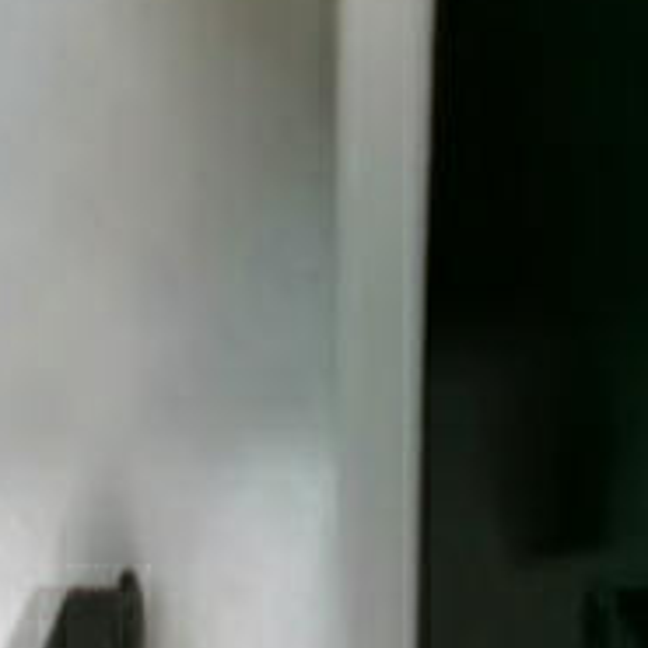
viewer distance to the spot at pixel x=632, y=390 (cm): 8
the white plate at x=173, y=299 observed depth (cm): 8
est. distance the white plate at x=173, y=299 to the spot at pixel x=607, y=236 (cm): 6
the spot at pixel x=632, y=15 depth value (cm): 7
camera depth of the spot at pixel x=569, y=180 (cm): 7
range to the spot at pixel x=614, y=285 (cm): 7
